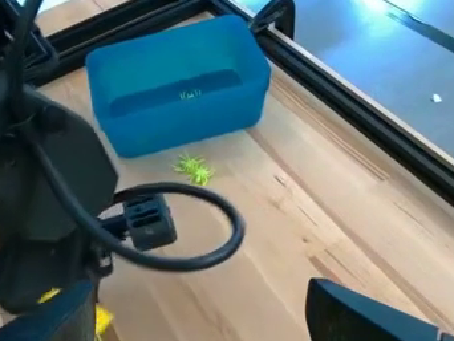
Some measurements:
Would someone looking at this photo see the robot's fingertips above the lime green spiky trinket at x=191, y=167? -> No.
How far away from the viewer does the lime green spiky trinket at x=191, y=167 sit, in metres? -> The lime green spiky trinket at x=191, y=167 sits about 0.458 m away.
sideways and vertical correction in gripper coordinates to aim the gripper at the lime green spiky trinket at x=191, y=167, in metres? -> The in-plane displacement from the gripper axis to the lime green spiky trinket at x=191, y=167 amounts to 0.015 m right and 0.051 m down.
